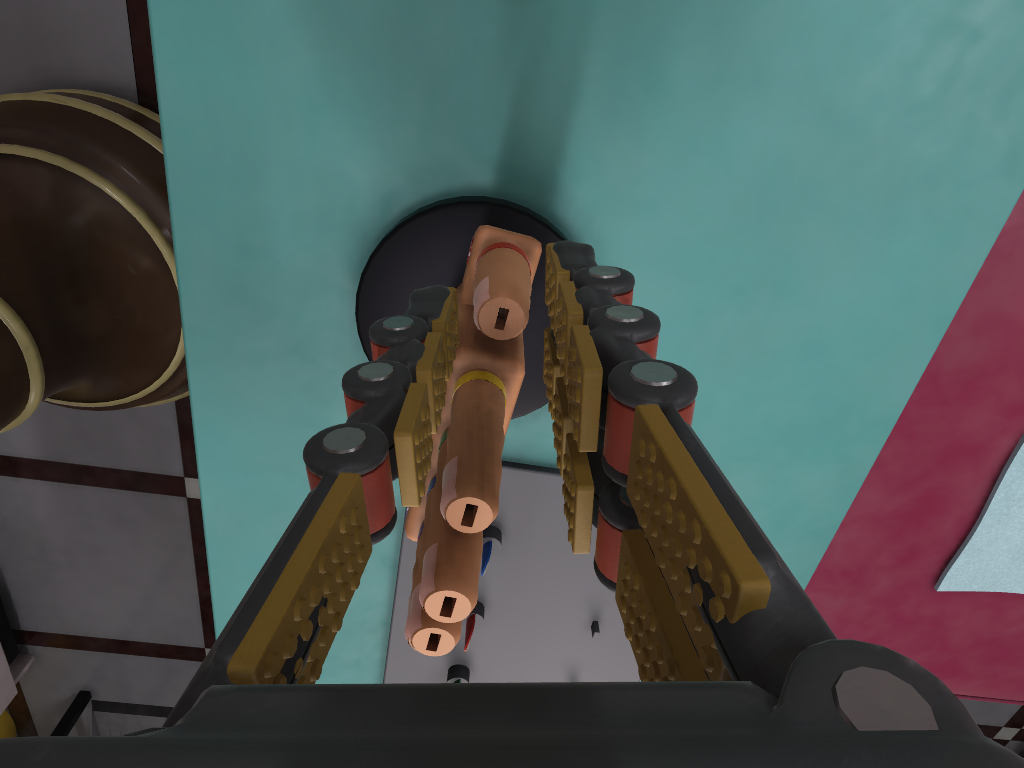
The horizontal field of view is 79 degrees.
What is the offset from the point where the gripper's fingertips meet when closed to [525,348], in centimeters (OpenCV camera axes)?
(1.1, -0.9, 18.3)

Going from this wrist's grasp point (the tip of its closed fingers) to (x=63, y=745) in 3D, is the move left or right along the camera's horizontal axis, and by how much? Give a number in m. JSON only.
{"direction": "left", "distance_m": 0.032}

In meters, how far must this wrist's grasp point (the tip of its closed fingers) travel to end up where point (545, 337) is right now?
0.02

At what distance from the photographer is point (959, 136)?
0.31 m

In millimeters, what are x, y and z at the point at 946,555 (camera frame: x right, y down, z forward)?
(420, 166, 596)

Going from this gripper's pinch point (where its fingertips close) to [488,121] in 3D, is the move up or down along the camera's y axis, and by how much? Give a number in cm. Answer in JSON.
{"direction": "up", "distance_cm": 12.0}

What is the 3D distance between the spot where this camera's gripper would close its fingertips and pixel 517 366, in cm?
4.7

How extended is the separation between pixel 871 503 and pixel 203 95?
0.60 meters

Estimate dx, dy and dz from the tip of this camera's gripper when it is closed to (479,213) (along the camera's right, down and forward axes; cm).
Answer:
(-1.4, -7.6, 14.8)

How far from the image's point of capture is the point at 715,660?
7.3 centimetres

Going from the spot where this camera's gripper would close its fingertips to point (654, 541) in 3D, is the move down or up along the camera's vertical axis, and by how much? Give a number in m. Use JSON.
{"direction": "down", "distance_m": 0.035}

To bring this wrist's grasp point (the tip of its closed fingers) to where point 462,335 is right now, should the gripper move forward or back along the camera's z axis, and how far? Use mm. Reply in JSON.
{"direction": "forward", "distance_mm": 54}

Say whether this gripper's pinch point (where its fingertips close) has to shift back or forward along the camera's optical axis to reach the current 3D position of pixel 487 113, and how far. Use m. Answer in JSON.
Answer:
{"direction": "forward", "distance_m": 0.139}

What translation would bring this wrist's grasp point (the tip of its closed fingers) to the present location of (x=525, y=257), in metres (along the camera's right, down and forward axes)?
(0.008, -0.036, 0.063)

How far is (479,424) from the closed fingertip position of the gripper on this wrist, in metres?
0.03

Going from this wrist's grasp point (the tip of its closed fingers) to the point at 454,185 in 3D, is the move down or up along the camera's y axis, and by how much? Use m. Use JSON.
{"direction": "up", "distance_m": 0.093}

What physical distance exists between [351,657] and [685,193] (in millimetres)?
434

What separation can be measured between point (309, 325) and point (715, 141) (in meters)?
0.24

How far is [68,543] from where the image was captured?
150.8 centimetres

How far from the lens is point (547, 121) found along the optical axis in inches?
12.18
